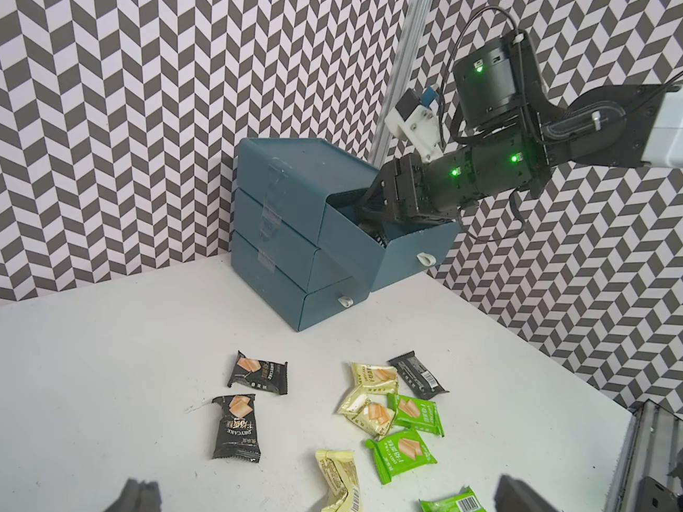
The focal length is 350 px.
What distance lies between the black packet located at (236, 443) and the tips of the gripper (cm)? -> 33.7 cm.
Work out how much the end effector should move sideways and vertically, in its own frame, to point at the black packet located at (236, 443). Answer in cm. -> Left: 7.8 cm / down: 24.4 cm.
